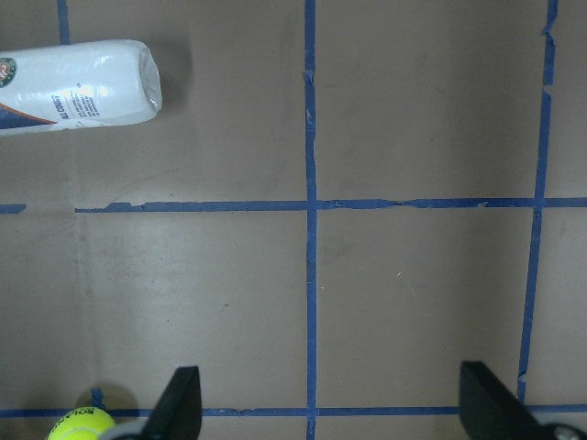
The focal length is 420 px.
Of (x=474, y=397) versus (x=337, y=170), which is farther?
(x=337, y=170)

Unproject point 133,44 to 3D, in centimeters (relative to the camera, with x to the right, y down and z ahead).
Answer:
(-14.4, -15.1, 36.9)

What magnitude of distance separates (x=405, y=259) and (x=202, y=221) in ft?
0.726

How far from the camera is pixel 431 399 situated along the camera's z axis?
48.4 centimetres

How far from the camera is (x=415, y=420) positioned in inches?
19.23

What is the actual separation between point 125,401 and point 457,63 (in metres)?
0.513

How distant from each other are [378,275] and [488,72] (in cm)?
23.5

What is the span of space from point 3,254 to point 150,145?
8.01 inches

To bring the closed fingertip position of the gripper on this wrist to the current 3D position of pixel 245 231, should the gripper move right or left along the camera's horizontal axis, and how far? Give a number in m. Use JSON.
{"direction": "left", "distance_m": 0.068}

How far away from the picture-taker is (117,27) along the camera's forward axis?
0.417 metres

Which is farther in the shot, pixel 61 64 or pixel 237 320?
pixel 237 320

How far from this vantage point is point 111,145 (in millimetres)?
436

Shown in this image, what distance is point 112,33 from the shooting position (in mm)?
418

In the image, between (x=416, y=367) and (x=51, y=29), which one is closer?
(x=51, y=29)

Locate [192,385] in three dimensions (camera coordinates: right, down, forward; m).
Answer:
(-0.034, 0.053, 0.134)

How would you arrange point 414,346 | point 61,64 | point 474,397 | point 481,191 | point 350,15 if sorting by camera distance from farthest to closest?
point 414,346, point 481,191, point 350,15, point 61,64, point 474,397

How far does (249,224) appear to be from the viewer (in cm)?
44.9

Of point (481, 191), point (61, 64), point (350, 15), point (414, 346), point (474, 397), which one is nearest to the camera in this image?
point (474, 397)

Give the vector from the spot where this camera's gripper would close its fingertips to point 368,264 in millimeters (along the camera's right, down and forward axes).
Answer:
(64, -9, 297)

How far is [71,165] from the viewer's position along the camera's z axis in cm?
44.0

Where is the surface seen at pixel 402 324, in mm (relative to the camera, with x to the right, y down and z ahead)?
(114, 119, 468)

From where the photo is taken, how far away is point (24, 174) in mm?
441

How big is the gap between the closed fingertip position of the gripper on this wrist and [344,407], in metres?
0.365

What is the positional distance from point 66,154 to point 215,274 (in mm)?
198

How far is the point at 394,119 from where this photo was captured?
0.431 meters

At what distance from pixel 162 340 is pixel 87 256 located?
123 mm

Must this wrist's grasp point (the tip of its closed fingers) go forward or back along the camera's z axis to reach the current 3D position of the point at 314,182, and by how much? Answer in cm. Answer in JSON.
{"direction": "forward", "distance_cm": 28.2}
